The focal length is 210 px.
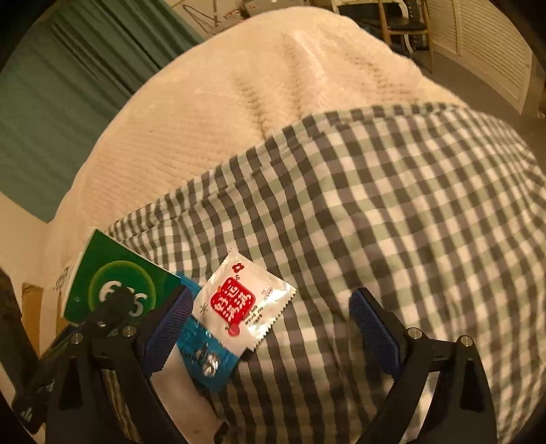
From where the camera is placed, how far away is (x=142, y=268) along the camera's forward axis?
0.455 ft

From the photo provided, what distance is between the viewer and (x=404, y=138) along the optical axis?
0.389 ft

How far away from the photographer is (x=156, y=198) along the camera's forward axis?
8.76 inches

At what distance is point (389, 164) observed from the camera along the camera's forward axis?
0.12 meters

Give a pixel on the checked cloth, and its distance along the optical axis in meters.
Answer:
[392, 212], 0.113 meters

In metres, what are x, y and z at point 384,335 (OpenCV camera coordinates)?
(0.047, 0.044, 0.071)

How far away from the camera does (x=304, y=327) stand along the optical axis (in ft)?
0.43

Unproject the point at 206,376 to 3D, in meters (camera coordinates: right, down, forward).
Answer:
(-0.048, 0.108, 0.122)

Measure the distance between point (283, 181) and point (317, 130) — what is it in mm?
45

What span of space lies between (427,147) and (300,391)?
19.2 centimetres

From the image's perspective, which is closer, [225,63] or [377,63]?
[377,63]

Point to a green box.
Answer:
(116, 283)

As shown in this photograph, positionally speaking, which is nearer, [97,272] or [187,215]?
[97,272]

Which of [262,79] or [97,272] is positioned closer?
[97,272]

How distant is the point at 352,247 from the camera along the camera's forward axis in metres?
0.12

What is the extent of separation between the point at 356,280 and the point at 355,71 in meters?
0.22

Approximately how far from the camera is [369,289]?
4.21 inches

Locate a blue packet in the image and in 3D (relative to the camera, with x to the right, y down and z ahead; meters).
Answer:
(205, 355), at (-0.050, 0.093, 0.130)

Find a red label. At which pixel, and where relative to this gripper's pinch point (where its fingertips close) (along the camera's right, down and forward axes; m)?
(242, 301), offset (-0.022, 0.014, 0.011)

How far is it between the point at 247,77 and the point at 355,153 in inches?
7.69

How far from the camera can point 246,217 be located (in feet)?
0.55
